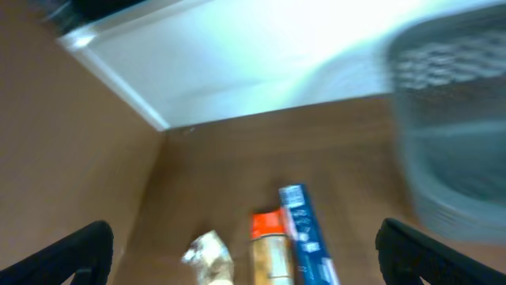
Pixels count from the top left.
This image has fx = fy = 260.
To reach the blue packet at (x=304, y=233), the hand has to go right.
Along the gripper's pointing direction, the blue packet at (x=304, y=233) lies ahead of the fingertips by 28.9 cm.
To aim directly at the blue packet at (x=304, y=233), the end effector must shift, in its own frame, down.
